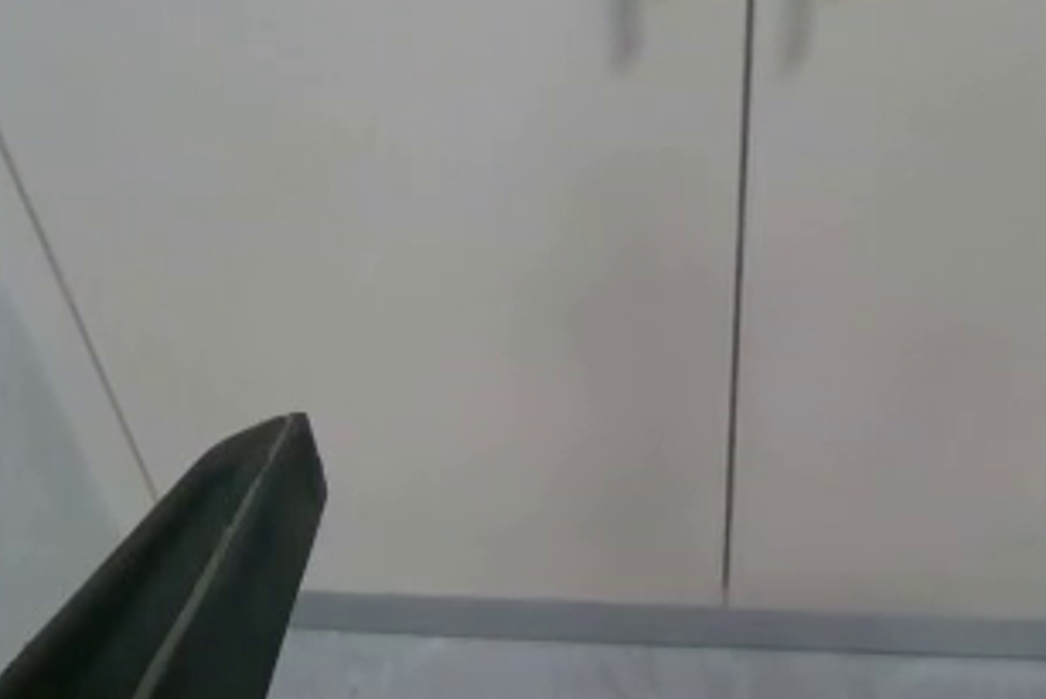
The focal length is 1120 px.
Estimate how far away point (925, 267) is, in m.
0.637
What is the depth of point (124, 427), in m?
0.759
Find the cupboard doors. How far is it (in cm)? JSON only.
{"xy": [727, 175], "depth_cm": 60.4}
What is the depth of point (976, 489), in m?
0.758
